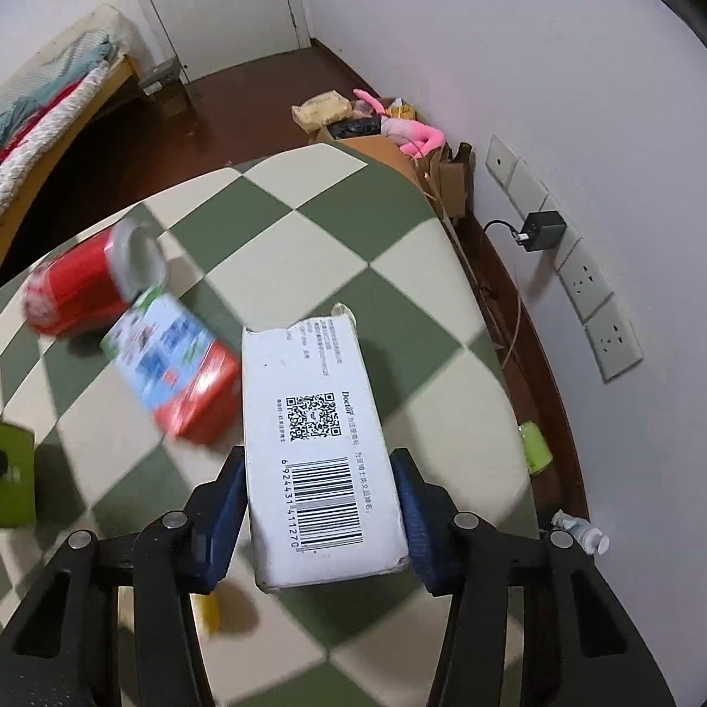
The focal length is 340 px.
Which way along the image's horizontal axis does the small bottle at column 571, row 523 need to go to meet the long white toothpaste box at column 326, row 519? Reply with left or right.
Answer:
left
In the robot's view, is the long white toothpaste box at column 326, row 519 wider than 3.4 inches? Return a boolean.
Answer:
false
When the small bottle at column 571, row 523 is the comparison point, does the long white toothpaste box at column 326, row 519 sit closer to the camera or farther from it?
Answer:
closer
